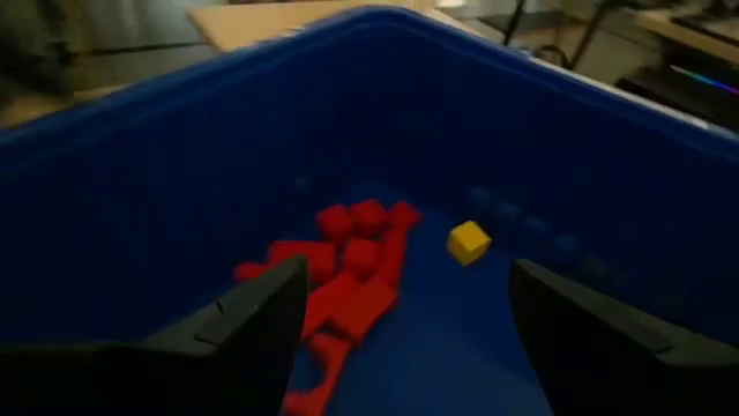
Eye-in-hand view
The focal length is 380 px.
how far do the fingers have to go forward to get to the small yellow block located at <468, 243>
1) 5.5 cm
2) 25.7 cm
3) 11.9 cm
2)

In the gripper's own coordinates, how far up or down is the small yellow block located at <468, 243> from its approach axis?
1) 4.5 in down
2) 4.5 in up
1)

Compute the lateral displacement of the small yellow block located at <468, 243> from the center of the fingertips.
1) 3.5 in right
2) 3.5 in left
1)

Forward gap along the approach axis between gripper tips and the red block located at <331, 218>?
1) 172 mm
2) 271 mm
2)

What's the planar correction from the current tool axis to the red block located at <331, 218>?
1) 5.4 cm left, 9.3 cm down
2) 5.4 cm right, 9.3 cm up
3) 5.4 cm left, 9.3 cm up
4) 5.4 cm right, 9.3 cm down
1)

